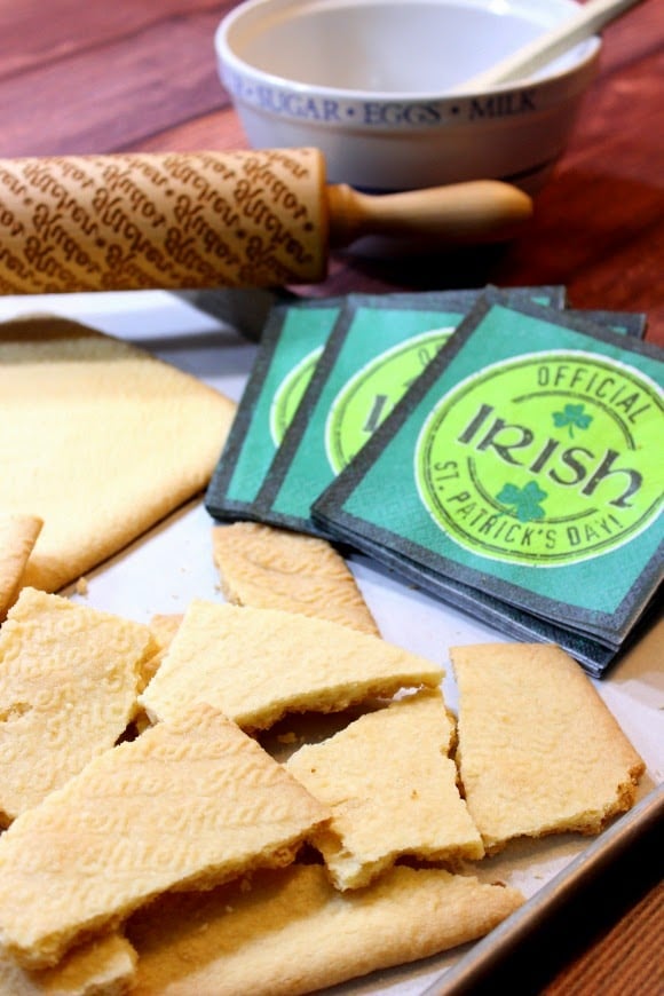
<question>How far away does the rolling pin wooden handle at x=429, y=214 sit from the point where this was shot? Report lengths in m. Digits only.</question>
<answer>0.786</answer>
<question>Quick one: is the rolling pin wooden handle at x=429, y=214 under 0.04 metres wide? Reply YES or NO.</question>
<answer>YES</answer>
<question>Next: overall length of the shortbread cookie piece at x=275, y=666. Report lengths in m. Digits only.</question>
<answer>0.103</answer>
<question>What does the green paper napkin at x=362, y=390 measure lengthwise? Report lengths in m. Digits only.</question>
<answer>0.129</answer>
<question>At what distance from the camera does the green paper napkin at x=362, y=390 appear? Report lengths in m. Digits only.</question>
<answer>0.733</answer>
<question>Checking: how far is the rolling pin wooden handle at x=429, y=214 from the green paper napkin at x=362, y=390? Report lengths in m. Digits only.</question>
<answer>0.106</answer>
